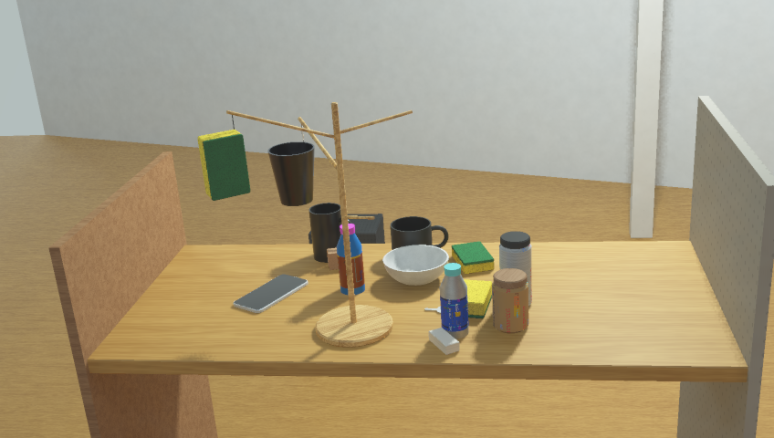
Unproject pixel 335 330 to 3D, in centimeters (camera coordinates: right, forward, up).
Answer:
(-9.5, 165.4, -20.7)

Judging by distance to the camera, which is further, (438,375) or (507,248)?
(507,248)

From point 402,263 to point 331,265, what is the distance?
0.157 metres

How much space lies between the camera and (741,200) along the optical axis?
1.502 meters

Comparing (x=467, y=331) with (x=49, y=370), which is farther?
(x=49, y=370)

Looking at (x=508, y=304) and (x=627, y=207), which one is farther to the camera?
(x=627, y=207)

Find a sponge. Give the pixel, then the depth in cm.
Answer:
(224, 164), 142.9 cm

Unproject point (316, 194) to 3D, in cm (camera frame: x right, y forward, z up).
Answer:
(-40.2, 508.0, 13.8)

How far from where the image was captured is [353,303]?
1.662 metres

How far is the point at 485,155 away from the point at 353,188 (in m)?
0.796

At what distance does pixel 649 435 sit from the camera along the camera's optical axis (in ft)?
9.153

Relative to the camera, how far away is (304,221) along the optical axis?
15.440 feet

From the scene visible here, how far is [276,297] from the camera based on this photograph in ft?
5.945

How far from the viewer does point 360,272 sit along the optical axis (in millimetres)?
1809

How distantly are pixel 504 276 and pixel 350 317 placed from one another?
1.008ft

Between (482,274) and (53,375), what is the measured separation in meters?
2.155

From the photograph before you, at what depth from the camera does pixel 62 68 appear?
252.63 inches

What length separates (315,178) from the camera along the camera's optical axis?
535.4 cm
